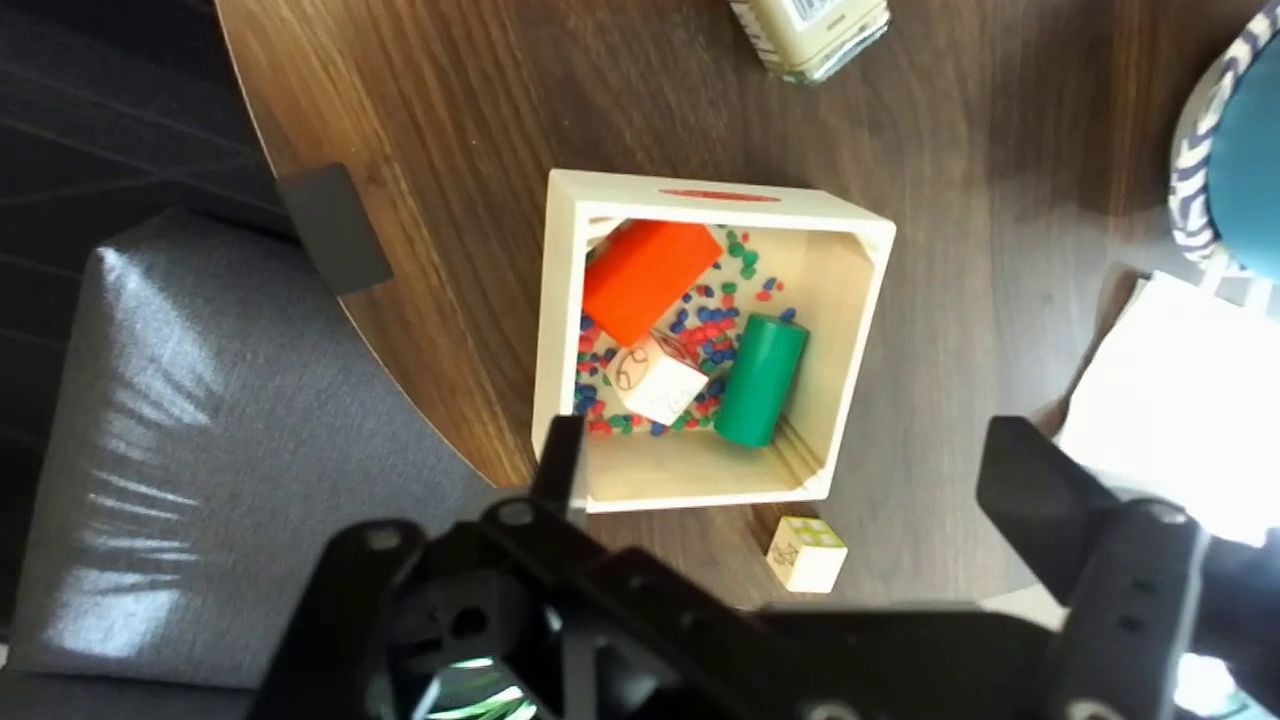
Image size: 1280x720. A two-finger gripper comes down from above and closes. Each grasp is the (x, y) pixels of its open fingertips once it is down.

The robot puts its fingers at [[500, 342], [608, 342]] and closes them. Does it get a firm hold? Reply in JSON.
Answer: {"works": true}

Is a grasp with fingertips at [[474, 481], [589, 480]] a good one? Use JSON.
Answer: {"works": false, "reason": "finger_hits_object"}

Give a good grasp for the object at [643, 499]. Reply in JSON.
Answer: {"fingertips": [[725, 247], [747, 151]]}

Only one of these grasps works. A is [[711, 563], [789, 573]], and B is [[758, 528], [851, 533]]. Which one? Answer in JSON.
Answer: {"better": "B", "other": "finger_hits_object"}

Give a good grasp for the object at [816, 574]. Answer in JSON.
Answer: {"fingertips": [[763, 579], [836, 511]]}

